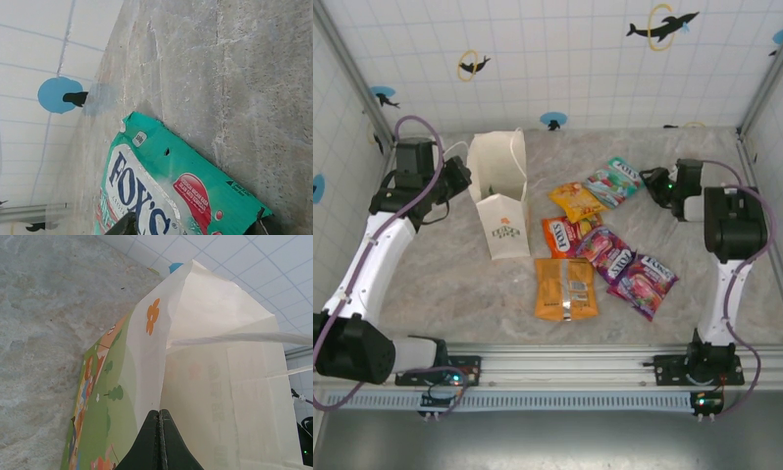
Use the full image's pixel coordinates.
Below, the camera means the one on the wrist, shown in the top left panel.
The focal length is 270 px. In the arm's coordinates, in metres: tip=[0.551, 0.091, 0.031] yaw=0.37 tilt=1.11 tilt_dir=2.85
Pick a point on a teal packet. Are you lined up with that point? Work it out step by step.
Teal packet: pixel (172, 196)
Going straight down, the gripper lands at: (201, 224)
Gap right in the picture ~ -0.018 m
Gap up in the picture ~ 0.008 m
Picture right, in the arm's axes = (cos(yaw), sin(yaw)) = (cos(0.37), sin(0.37)) = (0.932, 0.362)
Picture up, in the arm's axes = (-sin(yaw), cos(yaw)) = (-0.362, 0.932)
Move = gap right * picture right + gap up * picture up = -0.018 * (0.932, 0.362) + 0.008 * (-0.362, 0.932) = (-0.020, 0.001) m
Target = tip + move = (0.551, 0.091) + (-0.020, 0.001) = (0.531, 0.092) m
Distance to move = sqrt((-0.020)**2 + 0.001**2) = 0.02002 m
Lined up (within 0.02 m)? 0.02002 >= 0.02, so no
